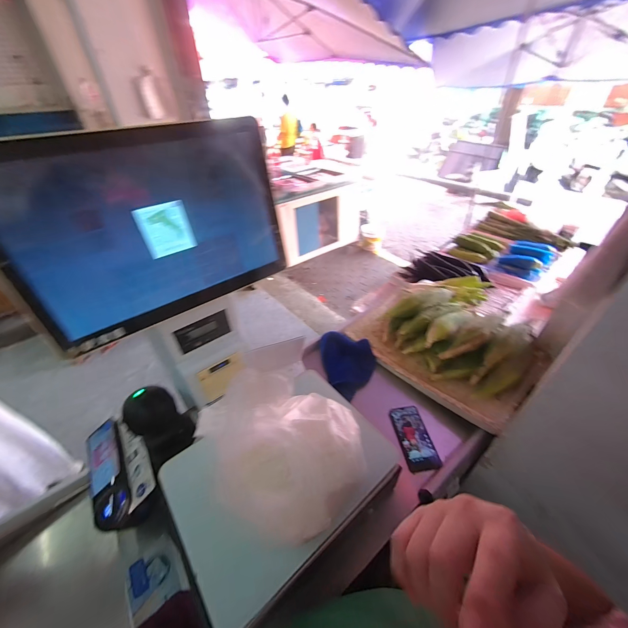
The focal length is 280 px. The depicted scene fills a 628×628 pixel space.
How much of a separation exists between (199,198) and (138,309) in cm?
18.9

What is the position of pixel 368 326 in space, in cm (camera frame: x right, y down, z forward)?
(20.2, 4.7, 102.6)

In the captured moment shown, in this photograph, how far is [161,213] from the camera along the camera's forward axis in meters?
0.388

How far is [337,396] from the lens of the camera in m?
0.565

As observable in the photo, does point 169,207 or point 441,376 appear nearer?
point 169,207

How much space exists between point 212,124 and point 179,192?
0.337 feet

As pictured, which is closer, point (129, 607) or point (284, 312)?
point (129, 607)

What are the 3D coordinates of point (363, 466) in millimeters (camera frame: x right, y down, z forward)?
(76, 237, 434)

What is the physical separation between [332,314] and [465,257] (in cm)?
122.8

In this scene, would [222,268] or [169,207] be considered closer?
[169,207]

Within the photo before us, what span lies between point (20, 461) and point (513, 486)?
5.920ft

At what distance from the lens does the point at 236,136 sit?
404 millimetres

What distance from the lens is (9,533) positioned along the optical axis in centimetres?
61.4

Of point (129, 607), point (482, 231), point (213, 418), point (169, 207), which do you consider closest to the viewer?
point (213, 418)

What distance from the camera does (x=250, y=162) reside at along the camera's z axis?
1.416 feet

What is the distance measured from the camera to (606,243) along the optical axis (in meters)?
0.446

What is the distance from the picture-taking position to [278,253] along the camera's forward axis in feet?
1.720

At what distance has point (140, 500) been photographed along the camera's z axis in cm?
53.8

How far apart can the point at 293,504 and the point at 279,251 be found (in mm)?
394

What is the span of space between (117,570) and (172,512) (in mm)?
272

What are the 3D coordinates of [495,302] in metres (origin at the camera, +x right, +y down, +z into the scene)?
(0.925, -0.057, 1.424)

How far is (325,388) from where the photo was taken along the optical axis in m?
0.583

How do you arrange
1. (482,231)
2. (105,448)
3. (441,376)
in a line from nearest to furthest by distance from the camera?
(105,448) → (441,376) → (482,231)
